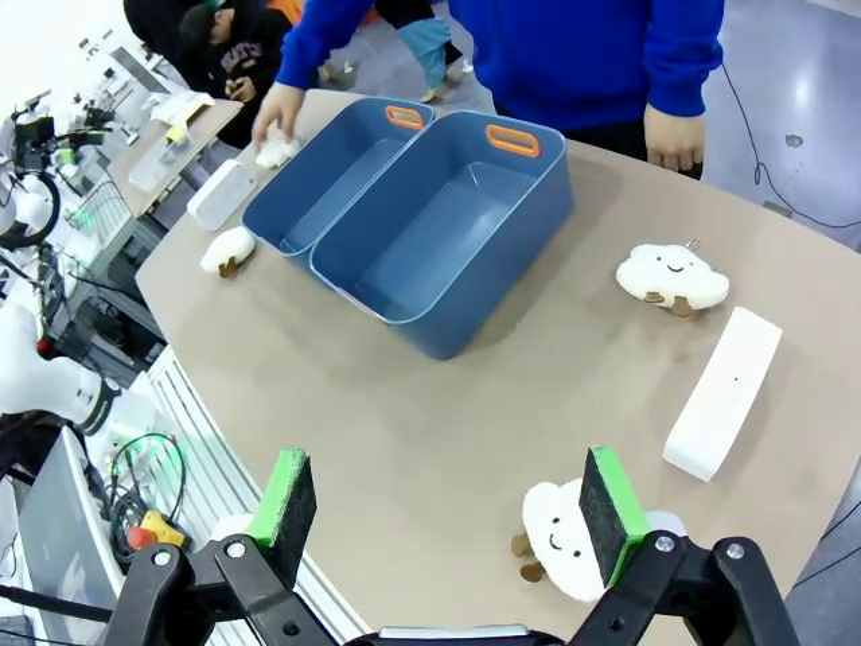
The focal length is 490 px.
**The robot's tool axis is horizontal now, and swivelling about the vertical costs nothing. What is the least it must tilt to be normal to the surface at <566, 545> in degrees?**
82 deg

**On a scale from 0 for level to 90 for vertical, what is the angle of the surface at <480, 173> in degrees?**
11 deg

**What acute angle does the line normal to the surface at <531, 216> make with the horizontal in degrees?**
3 deg

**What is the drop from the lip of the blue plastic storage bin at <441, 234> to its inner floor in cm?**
9 cm

